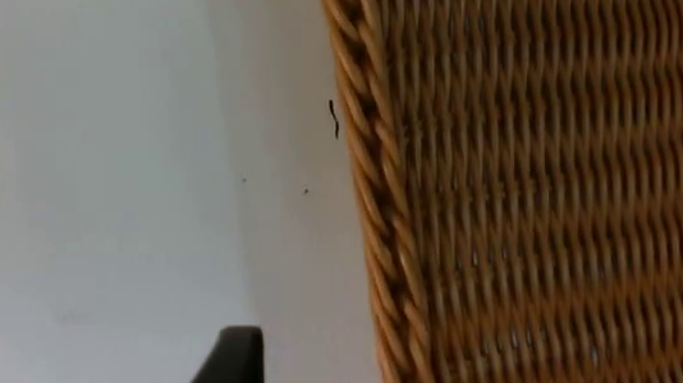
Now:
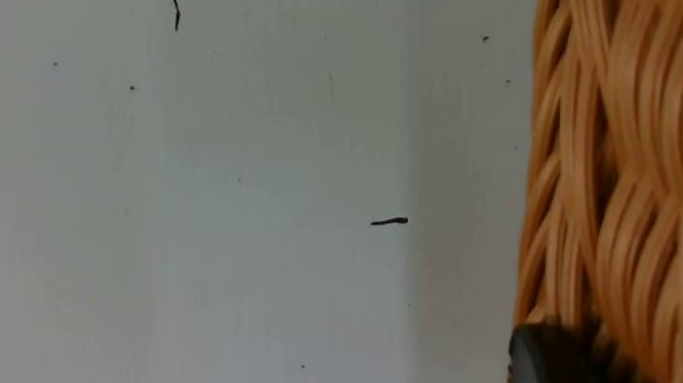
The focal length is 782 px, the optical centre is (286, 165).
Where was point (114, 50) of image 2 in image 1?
[287, 162]
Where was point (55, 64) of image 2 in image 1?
[241, 180]
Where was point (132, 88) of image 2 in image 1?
[305, 192]
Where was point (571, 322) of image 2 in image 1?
moved
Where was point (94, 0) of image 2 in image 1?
[266, 123]
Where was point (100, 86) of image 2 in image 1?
[279, 193]
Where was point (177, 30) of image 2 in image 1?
[337, 137]
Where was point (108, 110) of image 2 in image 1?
[287, 213]
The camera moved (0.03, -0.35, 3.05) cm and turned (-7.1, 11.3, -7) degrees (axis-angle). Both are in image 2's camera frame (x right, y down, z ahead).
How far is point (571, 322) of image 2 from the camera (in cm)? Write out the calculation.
Match in image 1: it moved, so can't triangulate
Depth: about 13.5 cm
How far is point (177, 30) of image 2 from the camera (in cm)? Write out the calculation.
Match in image 1: (337, 137)
Lens distortion: small
Without the rotation = (337, 137) rotated by (7.1, -11.3, 7) degrees = (191, 36)
Shift in x = 191 - 177 = 14 px
Pixels from centre = 191 - 286 = -95 px
Depth = (focal length * move right - pixels from centre * move ahead) / shift = (782 * 0.03 - (-95) * 3.05) / 14 = (23.46 - (-289.75)) / 14 = 313.21 / 14 = 22.4 cm
